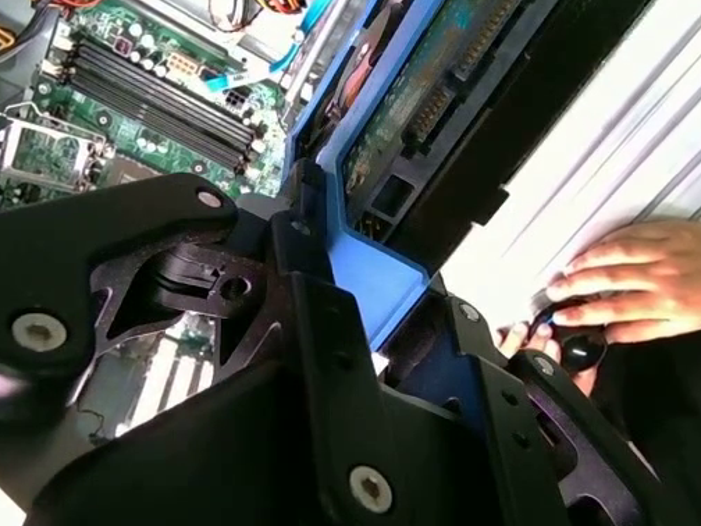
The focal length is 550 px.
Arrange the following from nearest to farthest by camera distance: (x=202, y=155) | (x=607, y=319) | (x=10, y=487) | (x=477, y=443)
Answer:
1. (x=10, y=487)
2. (x=477, y=443)
3. (x=202, y=155)
4. (x=607, y=319)

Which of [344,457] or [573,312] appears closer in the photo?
[344,457]

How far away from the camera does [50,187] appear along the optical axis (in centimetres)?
40.5

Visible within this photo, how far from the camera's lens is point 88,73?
0.363 m

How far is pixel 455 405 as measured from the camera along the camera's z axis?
0.340 feet

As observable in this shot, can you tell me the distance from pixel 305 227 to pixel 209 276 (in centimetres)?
2.4

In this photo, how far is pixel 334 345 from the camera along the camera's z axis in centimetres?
8.5

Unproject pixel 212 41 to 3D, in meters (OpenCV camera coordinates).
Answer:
(-0.094, -0.151, 0.369)

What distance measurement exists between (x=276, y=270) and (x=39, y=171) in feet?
1.245

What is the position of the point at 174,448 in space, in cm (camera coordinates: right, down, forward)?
(-2.1, 2.2, 6.5)

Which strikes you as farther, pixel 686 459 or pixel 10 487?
pixel 686 459

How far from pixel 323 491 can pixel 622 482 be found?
2.47 inches

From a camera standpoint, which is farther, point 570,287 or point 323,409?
point 570,287

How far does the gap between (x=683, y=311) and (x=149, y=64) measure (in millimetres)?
443

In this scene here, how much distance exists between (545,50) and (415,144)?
0.033 metres

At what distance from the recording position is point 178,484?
6.1 centimetres

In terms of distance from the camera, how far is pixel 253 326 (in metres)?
0.103

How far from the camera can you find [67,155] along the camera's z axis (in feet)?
1.303

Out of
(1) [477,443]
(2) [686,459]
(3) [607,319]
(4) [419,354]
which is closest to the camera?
(1) [477,443]

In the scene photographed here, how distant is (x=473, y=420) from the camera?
94 mm

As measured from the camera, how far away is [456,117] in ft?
0.399

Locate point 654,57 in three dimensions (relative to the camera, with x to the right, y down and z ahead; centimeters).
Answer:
(21.6, -14.6, 40.0)

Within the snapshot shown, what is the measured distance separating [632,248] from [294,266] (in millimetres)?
421
